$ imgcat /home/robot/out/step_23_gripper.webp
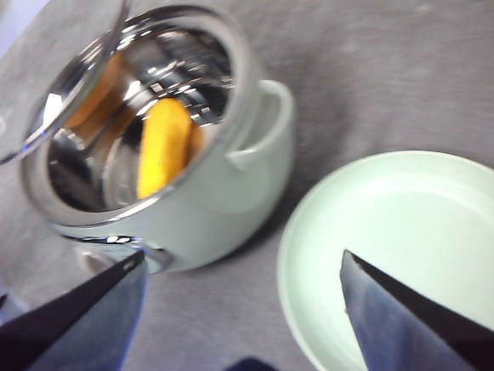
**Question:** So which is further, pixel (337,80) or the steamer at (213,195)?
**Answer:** Pixel (337,80)

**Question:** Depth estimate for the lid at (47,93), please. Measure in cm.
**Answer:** Approximately 40 cm

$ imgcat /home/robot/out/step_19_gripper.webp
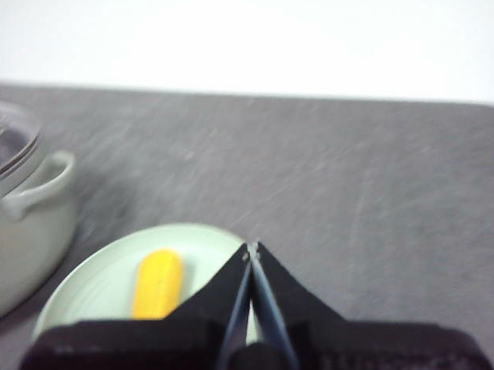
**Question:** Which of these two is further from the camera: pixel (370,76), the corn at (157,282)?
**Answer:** Pixel (370,76)

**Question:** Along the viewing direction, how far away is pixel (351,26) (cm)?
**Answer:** Approximately 67 cm

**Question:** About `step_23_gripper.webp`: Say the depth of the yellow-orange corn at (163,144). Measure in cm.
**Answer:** Approximately 37 cm

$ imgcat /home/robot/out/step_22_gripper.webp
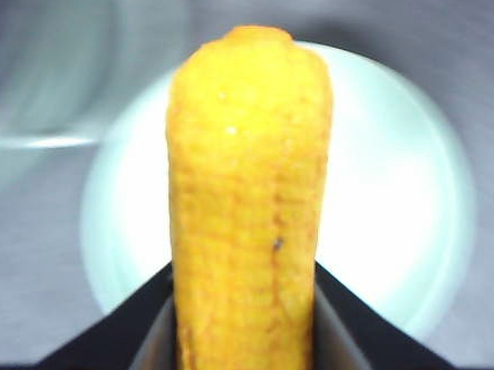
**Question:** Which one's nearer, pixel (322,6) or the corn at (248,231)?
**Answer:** The corn at (248,231)

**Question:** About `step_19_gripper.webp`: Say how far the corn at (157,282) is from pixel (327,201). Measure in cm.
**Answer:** Approximately 25 cm

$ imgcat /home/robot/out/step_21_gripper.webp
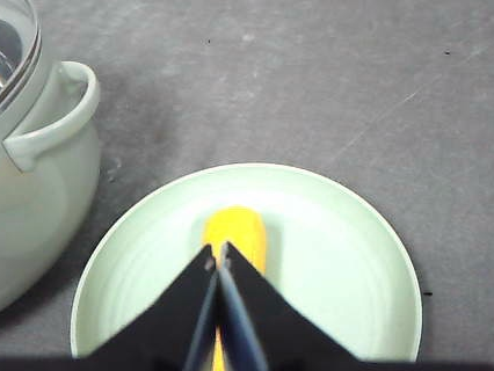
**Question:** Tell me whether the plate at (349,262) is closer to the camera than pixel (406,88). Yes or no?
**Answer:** Yes

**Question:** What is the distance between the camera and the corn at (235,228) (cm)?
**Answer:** Approximately 32 cm

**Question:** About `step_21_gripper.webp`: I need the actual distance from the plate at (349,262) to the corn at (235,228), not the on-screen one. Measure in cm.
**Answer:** Approximately 8 cm

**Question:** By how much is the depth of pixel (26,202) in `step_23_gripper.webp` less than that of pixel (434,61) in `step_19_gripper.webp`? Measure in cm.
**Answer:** 11 cm

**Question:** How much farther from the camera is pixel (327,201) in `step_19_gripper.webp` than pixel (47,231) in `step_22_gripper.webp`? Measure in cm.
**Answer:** 18 cm

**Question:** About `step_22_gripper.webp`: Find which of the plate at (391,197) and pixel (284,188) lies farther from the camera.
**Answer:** The plate at (391,197)

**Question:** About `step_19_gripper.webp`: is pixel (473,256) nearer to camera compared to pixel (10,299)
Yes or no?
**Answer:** No

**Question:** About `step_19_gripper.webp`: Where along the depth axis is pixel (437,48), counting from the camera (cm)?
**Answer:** Approximately 66 cm

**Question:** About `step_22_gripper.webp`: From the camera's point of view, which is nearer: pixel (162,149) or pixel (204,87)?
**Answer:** Pixel (204,87)

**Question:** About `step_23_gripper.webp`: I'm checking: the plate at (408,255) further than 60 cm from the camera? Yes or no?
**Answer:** No

